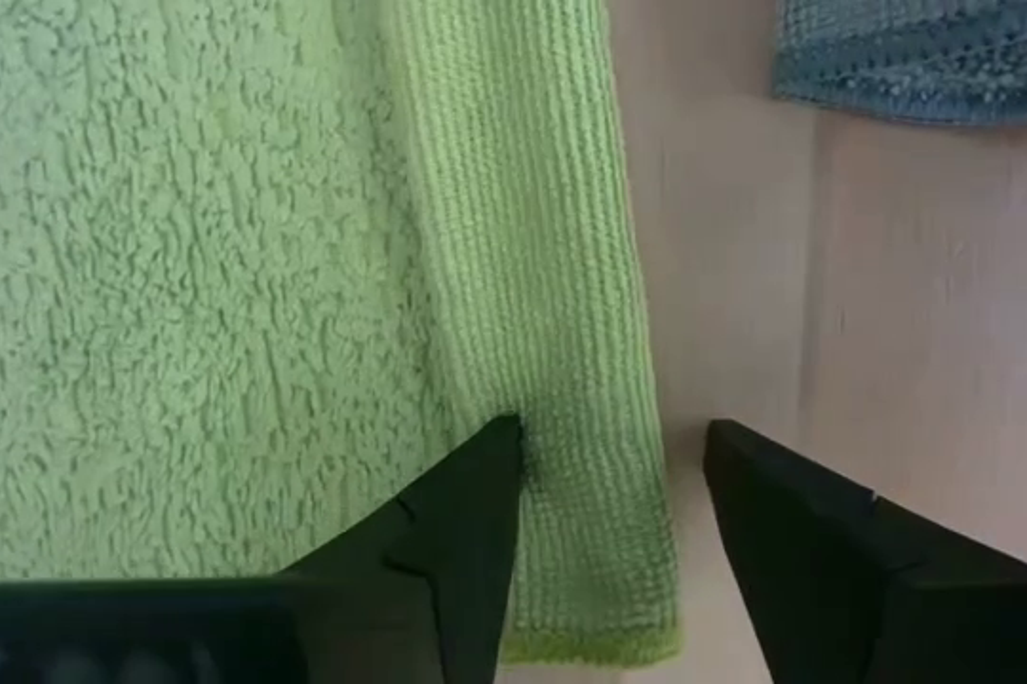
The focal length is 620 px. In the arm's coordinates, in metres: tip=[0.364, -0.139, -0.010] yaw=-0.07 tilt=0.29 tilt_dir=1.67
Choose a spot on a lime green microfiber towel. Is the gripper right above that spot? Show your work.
Lime green microfiber towel: pixel (301, 259)
Going straight down, the gripper lands at: (634, 448)
Gap right in the picture ~ -0.060 m
Gap up in the picture ~ 0.034 m
Picture right, in the arm's axes = (cos(yaw), sin(yaw)) = (cos(-0.07), sin(-0.07)) = (0.998, -0.070)
Picture up, in the arm's axes = (-sin(yaw), cos(yaw)) = (0.070, 0.998)
Move = gap right * picture right + gap up * picture up = -0.060 * (0.998, -0.070) + 0.034 * (0.070, 0.998) = (-0.057, 0.038) m
New position = tip + move = (0.364, -0.139) + (-0.057, 0.038) = (0.307, -0.101) m
Distance to move = sqrt((-0.057)**2 + 0.038**2) = 0.069 m
Lined up (within 0.02 m)? 0.069 >= 0.02, so no
